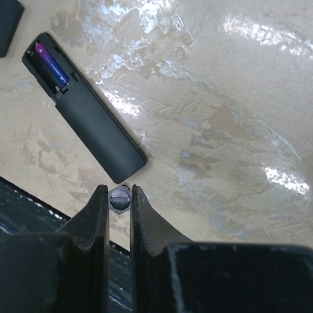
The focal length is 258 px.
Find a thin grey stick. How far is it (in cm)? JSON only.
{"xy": [119, 198], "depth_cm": 12.9}
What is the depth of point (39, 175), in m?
0.287
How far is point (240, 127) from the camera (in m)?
0.195
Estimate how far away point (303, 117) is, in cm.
17.8
